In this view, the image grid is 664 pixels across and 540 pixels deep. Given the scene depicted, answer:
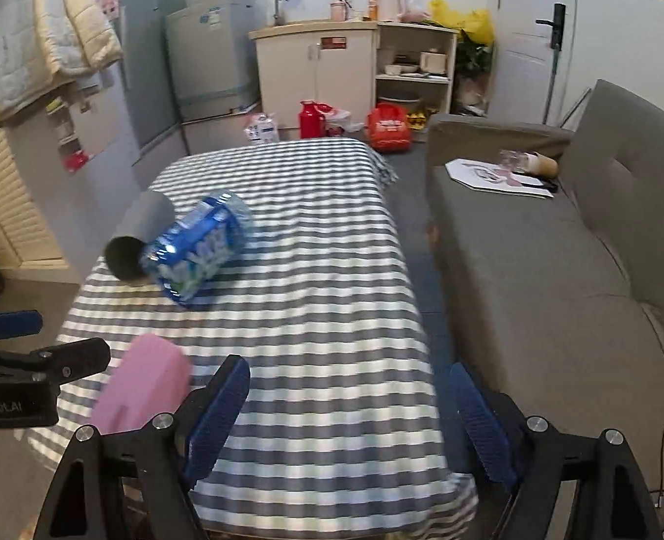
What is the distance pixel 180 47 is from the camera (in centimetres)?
133.6

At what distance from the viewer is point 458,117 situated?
0.867 meters

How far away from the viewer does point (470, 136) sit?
0.863 m

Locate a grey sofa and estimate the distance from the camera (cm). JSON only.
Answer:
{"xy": [597, 263], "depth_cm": 56.0}

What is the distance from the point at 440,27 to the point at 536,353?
1922mm

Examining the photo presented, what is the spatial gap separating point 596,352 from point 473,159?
0.749 m

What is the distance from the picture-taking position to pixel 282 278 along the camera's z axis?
0.292 metres

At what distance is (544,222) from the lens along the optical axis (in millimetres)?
684

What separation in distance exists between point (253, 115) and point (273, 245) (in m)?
1.736

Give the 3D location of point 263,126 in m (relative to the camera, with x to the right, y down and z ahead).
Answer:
(-0.432, -0.880, 1.680)

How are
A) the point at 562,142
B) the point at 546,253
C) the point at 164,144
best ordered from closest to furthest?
1. the point at 546,253
2. the point at 562,142
3. the point at 164,144

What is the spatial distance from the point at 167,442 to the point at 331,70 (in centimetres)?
192.9

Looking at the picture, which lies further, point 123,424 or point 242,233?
point 242,233

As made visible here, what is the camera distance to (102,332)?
0.826ft

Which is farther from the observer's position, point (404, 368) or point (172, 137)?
point (172, 137)

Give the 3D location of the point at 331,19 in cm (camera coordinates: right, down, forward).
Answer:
(-3.6, -155.5, 140.5)

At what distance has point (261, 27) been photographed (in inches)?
60.75

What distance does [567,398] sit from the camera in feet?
1.173
